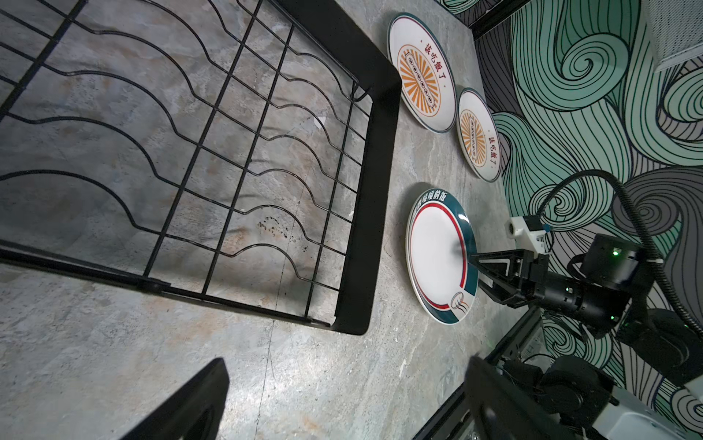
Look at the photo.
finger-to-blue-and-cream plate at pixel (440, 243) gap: 37 centimetres
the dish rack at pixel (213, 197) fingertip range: 18 centimetres
